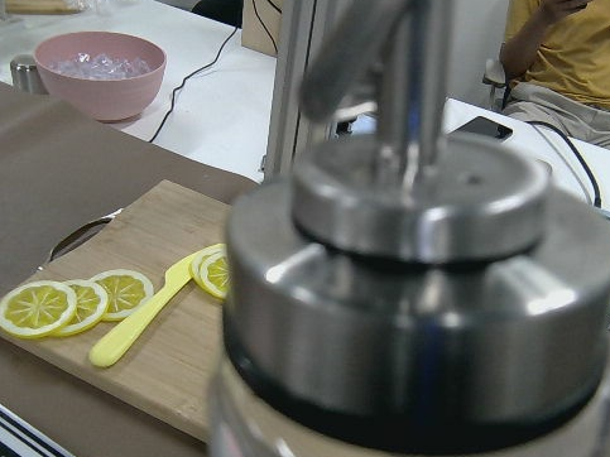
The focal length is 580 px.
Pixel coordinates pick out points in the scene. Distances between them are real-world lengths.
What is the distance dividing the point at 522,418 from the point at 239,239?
13.2 centimetres

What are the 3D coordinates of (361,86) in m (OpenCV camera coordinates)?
(0.020, -0.050, 0.204)

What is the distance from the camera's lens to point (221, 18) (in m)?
1.468

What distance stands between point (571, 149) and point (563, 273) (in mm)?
930

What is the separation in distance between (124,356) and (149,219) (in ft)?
0.562

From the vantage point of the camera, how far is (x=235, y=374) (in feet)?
0.805

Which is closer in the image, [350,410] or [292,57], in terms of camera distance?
[350,410]

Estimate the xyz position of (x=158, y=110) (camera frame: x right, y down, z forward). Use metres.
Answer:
(-0.249, -0.201, 1.007)

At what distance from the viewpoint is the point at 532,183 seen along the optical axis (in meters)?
0.238

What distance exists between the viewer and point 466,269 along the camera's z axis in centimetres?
20.9

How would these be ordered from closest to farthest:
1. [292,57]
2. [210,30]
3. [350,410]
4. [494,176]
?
[350,410]
[494,176]
[292,57]
[210,30]

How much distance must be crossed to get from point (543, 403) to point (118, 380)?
0.301 metres

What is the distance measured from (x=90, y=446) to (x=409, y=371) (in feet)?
0.942

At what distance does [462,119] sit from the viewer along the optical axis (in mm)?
1127

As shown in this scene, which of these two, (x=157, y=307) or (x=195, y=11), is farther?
(x=195, y=11)

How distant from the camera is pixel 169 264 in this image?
525 mm

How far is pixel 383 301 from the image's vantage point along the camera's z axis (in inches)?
7.75

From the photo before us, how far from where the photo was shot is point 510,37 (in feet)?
5.782

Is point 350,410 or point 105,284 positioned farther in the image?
point 105,284

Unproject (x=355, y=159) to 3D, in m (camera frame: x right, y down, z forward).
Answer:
(0.020, -0.027, 0.232)

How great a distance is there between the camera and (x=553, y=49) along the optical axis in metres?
1.685

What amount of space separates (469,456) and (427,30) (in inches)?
5.84

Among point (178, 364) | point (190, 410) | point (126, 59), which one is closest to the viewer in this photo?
point (190, 410)
